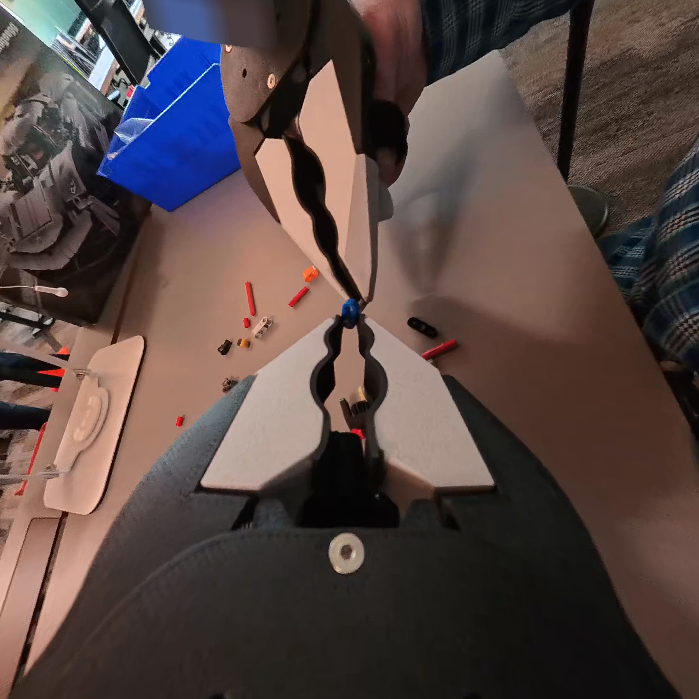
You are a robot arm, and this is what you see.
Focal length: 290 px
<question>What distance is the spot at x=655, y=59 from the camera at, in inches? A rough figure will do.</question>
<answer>36 inches</answer>
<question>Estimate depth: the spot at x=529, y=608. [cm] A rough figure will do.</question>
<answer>4 centimeters</answer>
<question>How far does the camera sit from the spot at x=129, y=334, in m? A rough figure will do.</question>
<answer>0.45 meters</answer>
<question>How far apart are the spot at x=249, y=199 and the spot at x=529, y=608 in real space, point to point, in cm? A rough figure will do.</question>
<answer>45 centimeters</answer>
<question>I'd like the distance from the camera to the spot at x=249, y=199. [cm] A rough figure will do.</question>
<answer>39 centimeters</answer>
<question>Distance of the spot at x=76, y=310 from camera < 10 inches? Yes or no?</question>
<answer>No</answer>
